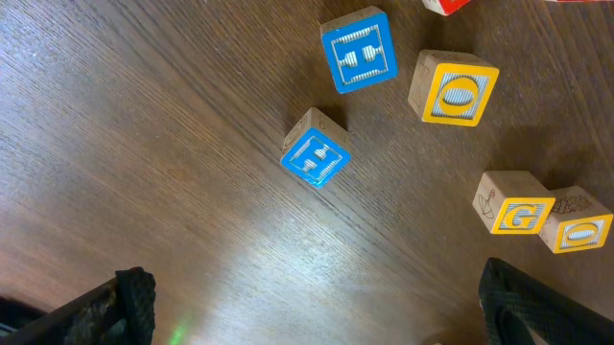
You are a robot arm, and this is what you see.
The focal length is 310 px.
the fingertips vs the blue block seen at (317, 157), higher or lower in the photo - lower
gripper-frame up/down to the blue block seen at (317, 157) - up by 0.1 inches
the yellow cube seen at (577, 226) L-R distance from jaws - right by 6.8 inches
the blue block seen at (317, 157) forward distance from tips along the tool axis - 3.6 inches
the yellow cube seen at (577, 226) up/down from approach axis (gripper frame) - down by 1.8 inches
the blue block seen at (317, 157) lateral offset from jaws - right by 0.2 inches
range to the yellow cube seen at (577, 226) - 7.7 inches
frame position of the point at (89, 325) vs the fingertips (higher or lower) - lower
